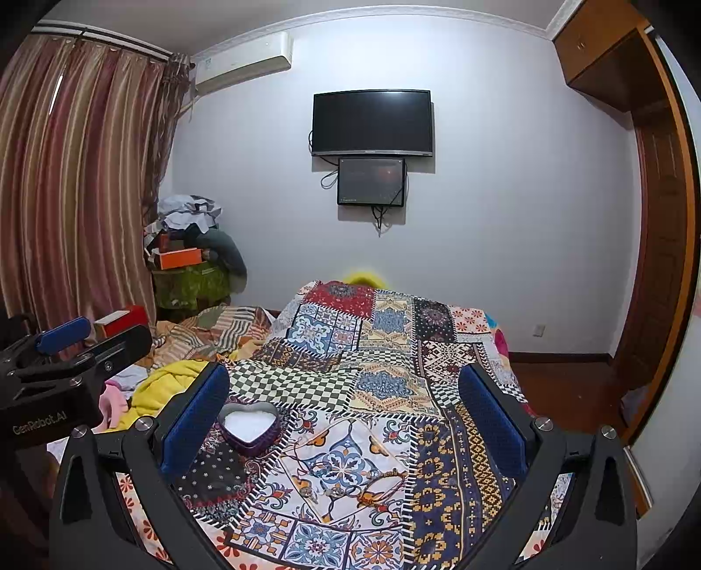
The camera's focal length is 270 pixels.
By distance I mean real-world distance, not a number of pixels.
Based on this photo, what's the distance between the point at <196, 232> and the point at <352, 275>?
Answer:
1.06 m
Give the 3D distance separating the point at <241, 80> and the point at <138, 247>.
Answer:
1.48 m
When you look at this picture and think about how far things are from the camera, which would you say is nearer, the point at <449, 493> or the point at <322, 429>?
Answer:
the point at <449, 493>
hey which is further back, the point at <138, 247> or the point at <174, 340>
Answer:
the point at <138, 247>
Taking 2.4 m as the threshold, is the point at <352, 275> beyond it from the camera?
Answer:
no
how far between the point at <174, 340> and the point at <449, 493>
Answer:
1.03 m
What is the depth value of the point at <241, 80>?
Answer:
1.53 m
Estimate how far from the lens the point at <196, 232> is.
Answer:
1.54 m
